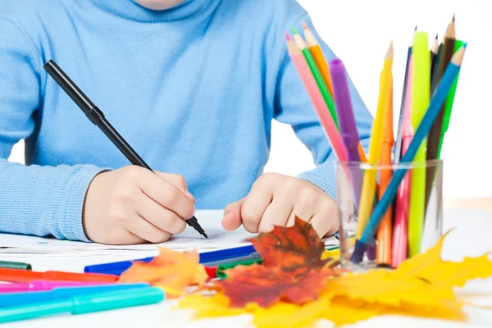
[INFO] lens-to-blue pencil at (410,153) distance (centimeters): 66
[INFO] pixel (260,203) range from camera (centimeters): 90
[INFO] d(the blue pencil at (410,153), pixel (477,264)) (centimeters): 9
